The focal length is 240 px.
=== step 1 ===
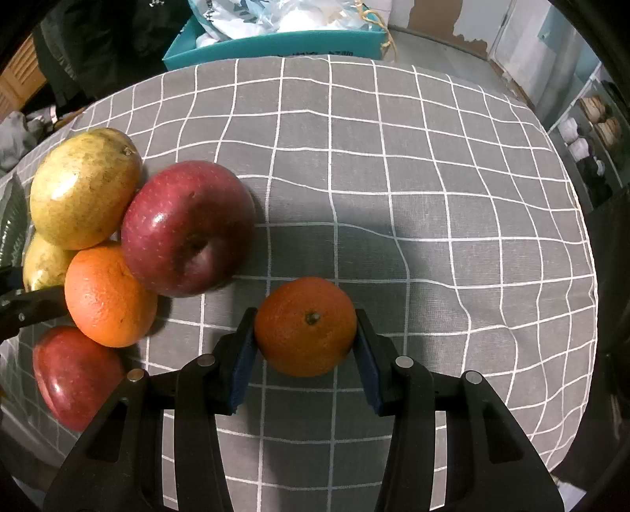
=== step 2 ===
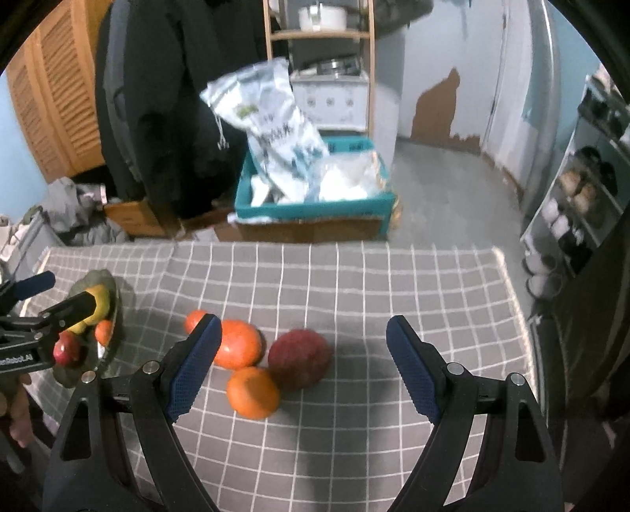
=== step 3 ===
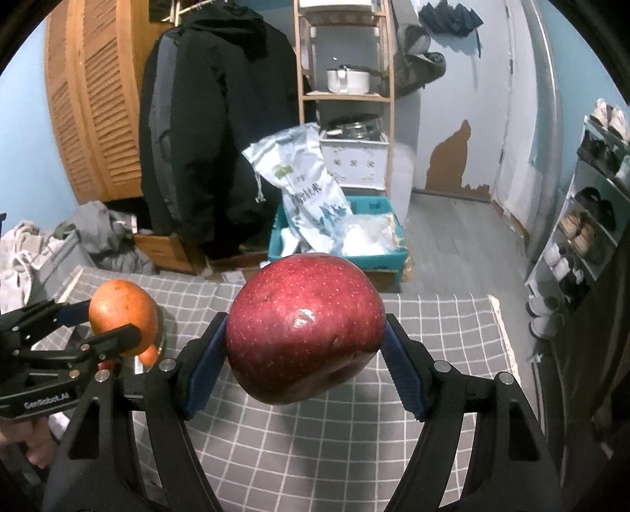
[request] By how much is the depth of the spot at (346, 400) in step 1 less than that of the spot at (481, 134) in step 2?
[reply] 110.0 cm
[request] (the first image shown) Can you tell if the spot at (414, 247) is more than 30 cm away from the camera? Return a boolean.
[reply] False
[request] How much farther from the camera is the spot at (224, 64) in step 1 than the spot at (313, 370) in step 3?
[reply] 7.6 cm
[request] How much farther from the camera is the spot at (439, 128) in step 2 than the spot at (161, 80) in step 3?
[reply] 80.1 cm
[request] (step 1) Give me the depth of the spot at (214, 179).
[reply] Around 9.9 cm
